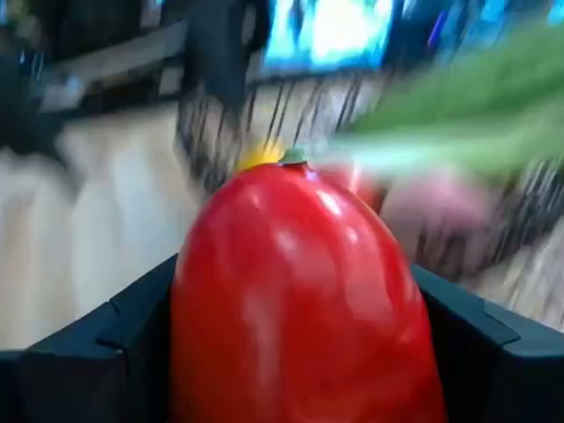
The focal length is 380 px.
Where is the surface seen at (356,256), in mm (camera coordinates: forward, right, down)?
(68, 13, 8)

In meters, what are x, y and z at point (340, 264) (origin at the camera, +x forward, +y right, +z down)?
(0.066, 0.010, 0.009)

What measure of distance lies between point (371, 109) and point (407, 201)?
153mm

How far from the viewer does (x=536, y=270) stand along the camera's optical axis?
33.5 cm

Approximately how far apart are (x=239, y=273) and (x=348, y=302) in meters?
0.02

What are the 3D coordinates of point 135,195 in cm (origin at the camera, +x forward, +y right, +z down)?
(45.2, -17.6, -1.9)

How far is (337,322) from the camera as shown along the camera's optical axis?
63mm

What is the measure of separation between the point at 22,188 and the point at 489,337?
546 millimetres

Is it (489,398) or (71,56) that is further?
(71,56)

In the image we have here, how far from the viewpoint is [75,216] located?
41.6 centimetres

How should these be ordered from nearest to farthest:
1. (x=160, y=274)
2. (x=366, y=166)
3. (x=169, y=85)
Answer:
1. (x=160, y=274)
2. (x=169, y=85)
3. (x=366, y=166)

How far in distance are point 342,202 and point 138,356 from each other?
0.05 meters

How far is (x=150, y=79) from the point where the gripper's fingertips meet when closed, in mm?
156

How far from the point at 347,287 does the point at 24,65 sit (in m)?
0.20

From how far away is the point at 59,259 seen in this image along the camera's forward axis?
36.0 cm

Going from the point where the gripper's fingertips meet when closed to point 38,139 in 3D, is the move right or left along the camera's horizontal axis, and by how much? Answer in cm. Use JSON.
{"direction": "left", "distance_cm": 11.5}

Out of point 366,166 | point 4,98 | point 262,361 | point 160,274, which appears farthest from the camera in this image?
point 366,166

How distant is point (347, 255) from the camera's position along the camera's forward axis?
0.222 ft

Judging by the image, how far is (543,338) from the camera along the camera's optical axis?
6.4cm

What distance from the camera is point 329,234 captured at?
2.75 inches

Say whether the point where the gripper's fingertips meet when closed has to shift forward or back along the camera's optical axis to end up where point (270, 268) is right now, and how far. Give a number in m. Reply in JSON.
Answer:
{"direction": "back", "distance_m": 0.043}

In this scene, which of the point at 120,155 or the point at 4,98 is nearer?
the point at 4,98

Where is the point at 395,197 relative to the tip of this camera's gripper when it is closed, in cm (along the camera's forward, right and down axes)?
(16.3, 7.5, -2.8)

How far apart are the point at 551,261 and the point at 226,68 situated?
0.32 metres

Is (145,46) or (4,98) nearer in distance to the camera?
(4,98)

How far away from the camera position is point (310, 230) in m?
0.07

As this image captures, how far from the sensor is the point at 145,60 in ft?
0.67
